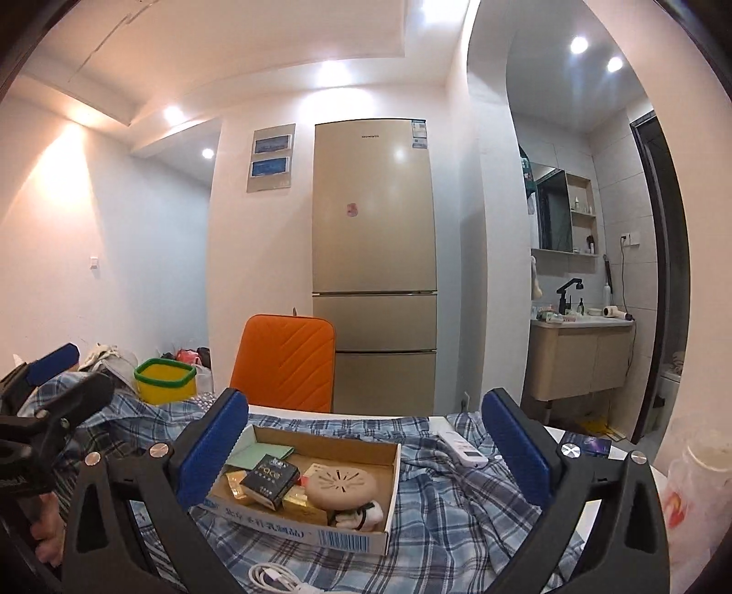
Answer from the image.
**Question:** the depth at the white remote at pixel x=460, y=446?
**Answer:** around 14.4 in

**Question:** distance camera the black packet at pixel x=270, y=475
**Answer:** around 10.7 in

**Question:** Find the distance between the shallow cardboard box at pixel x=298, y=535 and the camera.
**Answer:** around 8.0 in

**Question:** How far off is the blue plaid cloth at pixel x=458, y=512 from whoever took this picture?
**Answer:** around 9.5 in

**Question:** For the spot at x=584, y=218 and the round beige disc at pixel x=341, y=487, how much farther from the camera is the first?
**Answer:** around 47.5 in

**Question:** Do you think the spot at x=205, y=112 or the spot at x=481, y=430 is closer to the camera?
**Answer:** the spot at x=481, y=430

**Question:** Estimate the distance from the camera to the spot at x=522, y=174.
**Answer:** around 44.1 in

